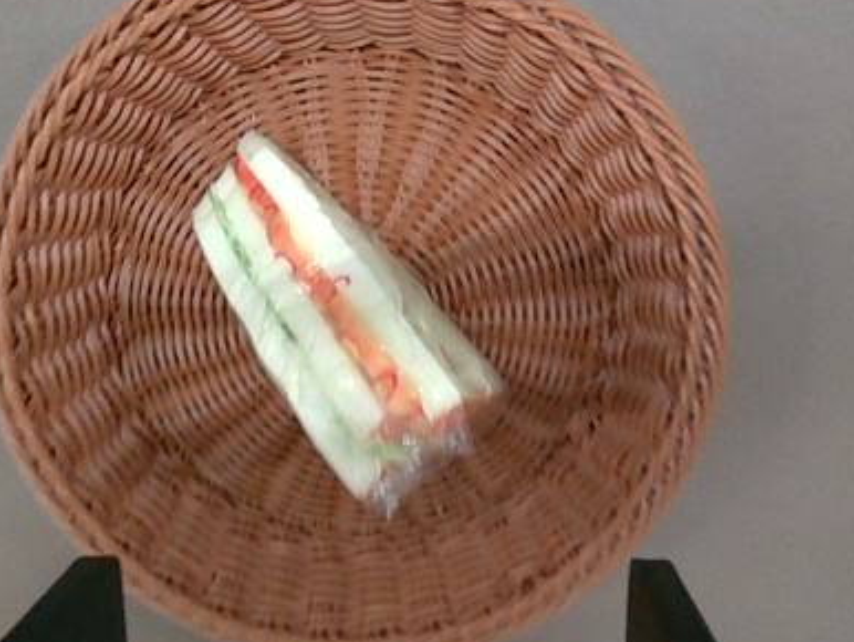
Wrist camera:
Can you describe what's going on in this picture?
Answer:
A wrapped sandwich with white bread and red, orange and green layers of filling lies in a round, brown woven basket. The basket sits on a plain grey surface. Two dark gripper fingers show at the bottom corners of the view.
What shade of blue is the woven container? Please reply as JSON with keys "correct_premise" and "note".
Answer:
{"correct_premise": false, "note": "The woven container is not blue; it is a reddish brown."}
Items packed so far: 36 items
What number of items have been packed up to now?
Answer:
36 items
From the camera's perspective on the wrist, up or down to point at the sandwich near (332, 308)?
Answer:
up
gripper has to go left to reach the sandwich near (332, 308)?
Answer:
Yep
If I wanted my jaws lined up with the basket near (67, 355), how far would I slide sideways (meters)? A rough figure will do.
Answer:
0.15 to the left
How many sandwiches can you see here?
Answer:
Just one.
